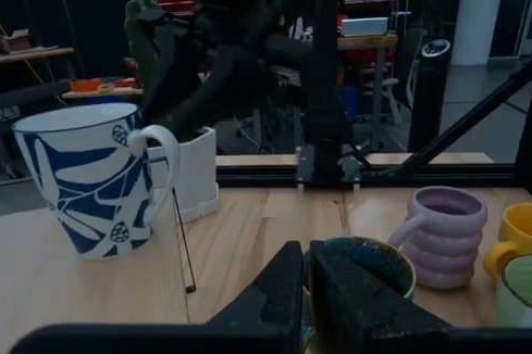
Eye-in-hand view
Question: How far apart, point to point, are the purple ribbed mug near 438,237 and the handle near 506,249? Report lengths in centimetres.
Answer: About 6.4 cm, straight-line.

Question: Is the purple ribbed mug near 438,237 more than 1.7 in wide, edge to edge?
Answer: yes

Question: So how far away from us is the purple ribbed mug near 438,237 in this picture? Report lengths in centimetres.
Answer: Its depth is about 38.8 cm.

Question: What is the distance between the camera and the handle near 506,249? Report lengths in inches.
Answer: Maybe 14.1 in.

